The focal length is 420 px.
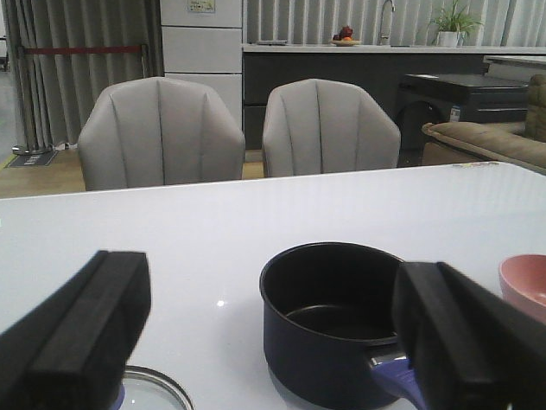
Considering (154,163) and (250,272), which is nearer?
(250,272)

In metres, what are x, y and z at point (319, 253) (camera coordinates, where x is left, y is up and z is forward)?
(-0.054, -0.056, 0.497)

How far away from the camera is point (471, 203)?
2.797ft

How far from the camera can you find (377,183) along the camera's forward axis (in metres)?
0.951

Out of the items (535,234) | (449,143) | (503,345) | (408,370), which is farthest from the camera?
(449,143)

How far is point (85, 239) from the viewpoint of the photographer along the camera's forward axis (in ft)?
2.207

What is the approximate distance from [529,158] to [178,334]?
145.2 centimetres

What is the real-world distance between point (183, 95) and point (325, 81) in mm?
494

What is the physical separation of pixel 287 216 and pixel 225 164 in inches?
22.95

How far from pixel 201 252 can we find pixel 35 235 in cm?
27.0

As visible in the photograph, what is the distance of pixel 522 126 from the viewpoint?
1.905m

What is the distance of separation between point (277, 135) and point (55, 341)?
1264mm

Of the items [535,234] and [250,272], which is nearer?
[250,272]

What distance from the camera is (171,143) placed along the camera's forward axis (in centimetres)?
133.3

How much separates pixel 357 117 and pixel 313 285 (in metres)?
1.022

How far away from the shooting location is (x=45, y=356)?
7.0cm

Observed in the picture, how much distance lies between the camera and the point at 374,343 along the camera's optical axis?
344 mm

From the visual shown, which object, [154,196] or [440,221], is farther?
[154,196]

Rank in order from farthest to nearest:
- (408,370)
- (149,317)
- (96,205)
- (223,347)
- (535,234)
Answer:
(96,205), (535,234), (149,317), (223,347), (408,370)

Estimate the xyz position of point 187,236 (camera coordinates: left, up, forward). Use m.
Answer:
(0.140, -0.051, 0.693)

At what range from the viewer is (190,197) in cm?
84.2

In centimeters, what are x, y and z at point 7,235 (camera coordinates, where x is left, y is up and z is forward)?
(41.8, -4.8, 67.6)

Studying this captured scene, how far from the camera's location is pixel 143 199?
830 millimetres
